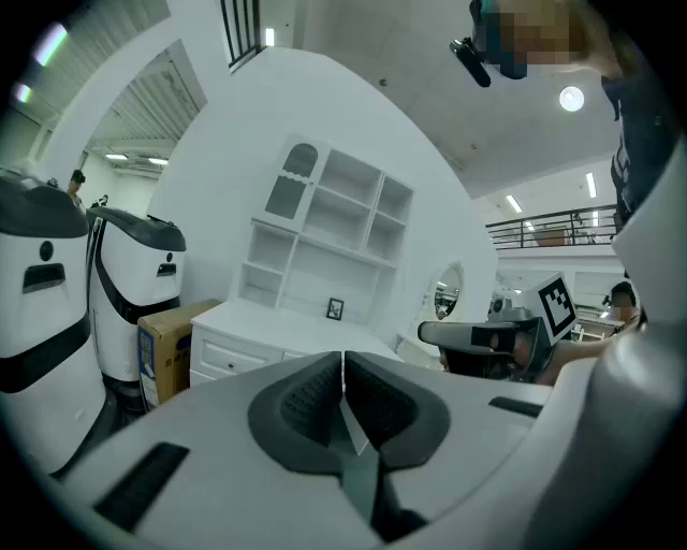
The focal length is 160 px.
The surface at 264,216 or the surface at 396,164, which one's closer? The surface at 264,216 is the nearer one.
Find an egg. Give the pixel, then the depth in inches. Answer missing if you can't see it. missing
